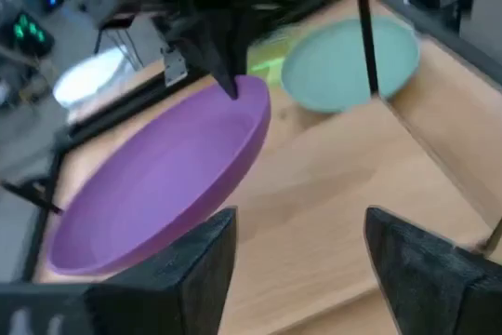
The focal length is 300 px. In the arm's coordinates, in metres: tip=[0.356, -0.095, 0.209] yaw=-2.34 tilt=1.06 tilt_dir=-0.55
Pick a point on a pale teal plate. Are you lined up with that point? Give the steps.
Pale teal plate: pixel (323, 73)
Where the gripper would land, going straight down: (373, 320)
Error right in the image ≈ -0.009 m
Error up in the image ≈ 0.340 m
Image right, in the arm's axes = (cos(yaw), sin(yaw)) = (cos(-2.34), sin(-2.34)) = (-0.696, -0.718)
Image up, in the arm's axes = (-sin(yaw), cos(yaw)) = (0.718, -0.696)
Move = error right × image right + error up × image up = -0.009 × (-0.696, -0.718) + 0.340 × (0.718, -0.696) = (0.250, -0.230) m
Target = tip + move = (0.356, -0.095) + (0.250, -0.230) = (0.606, -0.325) m
Length of the move = √(0.250² + (-0.230)²) = 0.340 m
Lined up (within 0.02 m)? 0.340 ≥ 0.02, so no
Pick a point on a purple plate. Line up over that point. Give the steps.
Purple plate: pixel (164, 181)
Where the gripper would land, going straight down: (373, 320)
Error right in the image ≈ -0.125 m
Error up in the image ≈ 0.085 m
Image right, in the arm's axes = (cos(yaw), sin(yaw)) = (cos(-2.34), sin(-2.34)) = (-0.696, -0.718)
Image up, in the arm's axes = (-sin(yaw), cos(yaw)) = (0.718, -0.696)
Move = error right × image right + error up × image up = -0.125 × (-0.696, -0.718) + 0.085 × (0.718, -0.696) = (0.148, 0.031) m
Target = tip + move = (0.356, -0.095) + (0.148, 0.031) = (0.504, -0.064) m
Length of the move = √(0.148² + 0.031²) = 0.151 m
Lined up to begin with (within 0.02 m)? 0.151 ≥ 0.02, so no
